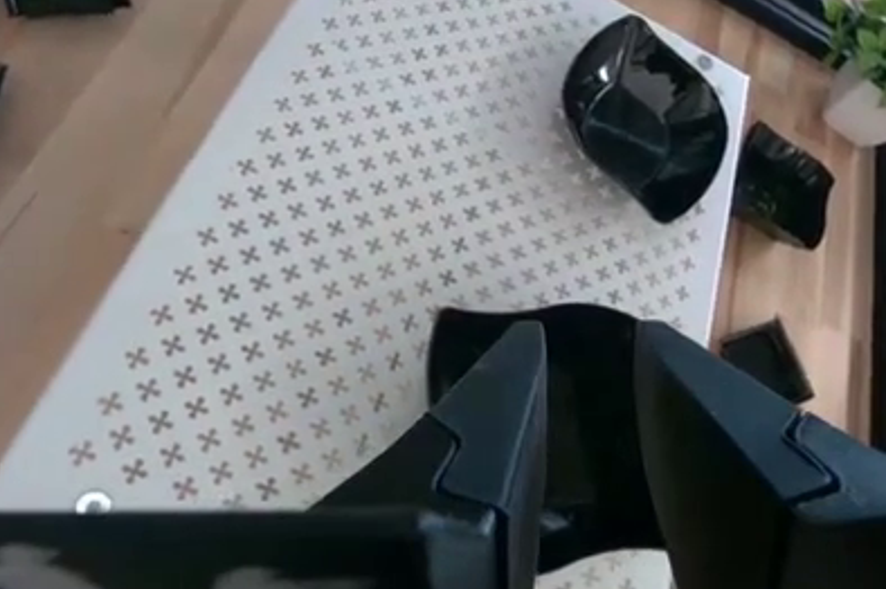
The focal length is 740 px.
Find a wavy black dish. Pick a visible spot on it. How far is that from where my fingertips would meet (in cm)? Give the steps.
Where the fingertips would meet: at (608, 360), depth ≈ 10.9 cm
Wavy black dish: at (642, 102), depth ≈ 34.2 cm
Ahead = object depth - fingertip depth = 34.2 - 10.9 = 23.3 cm
Right of the fingertips ≈ 3.8 cm
Down from the fingertips ≈ -8.1 cm
Straight-line distance = √(ahead² + right² + down²) = √(23.3² + 3.8² + (-8.1)²) = 25.0 cm
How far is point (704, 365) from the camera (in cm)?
8.9
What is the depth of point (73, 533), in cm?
3.5
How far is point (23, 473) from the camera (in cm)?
21.4
